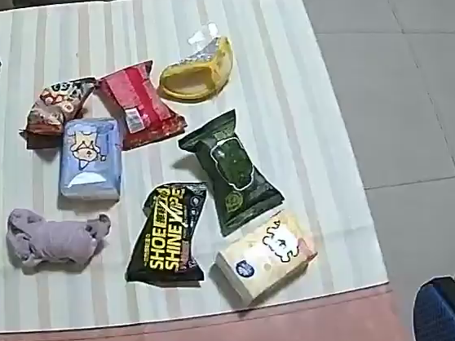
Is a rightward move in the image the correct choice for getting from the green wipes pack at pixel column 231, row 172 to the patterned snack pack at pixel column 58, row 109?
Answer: No
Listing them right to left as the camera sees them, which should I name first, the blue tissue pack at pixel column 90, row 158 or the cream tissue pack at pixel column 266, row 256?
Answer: The cream tissue pack
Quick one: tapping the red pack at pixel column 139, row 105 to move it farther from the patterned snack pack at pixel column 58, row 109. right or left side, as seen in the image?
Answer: Left
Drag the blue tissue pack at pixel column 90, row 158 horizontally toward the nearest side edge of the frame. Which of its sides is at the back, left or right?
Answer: Right
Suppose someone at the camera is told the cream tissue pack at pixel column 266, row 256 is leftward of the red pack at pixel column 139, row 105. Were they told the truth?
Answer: No
